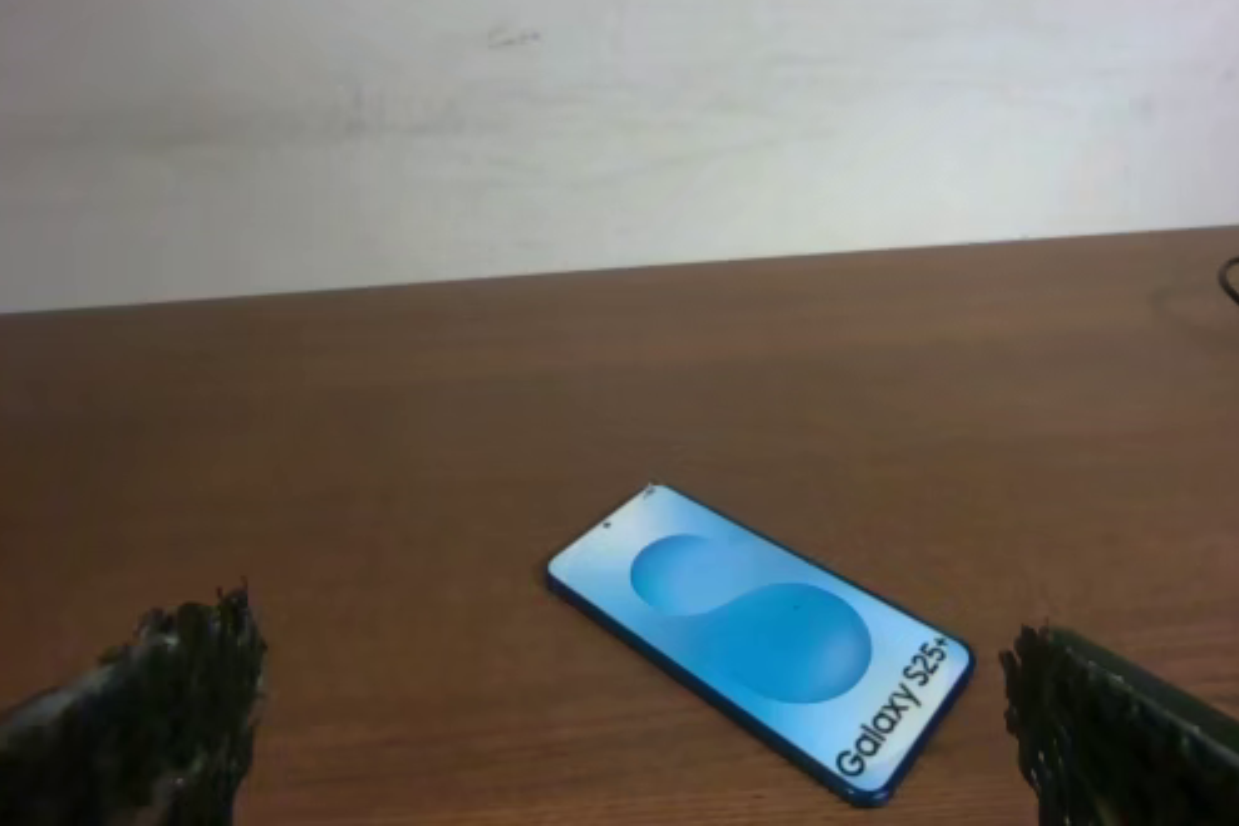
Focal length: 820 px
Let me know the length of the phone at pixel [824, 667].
6.1 inches
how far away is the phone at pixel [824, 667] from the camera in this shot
11.4 inches
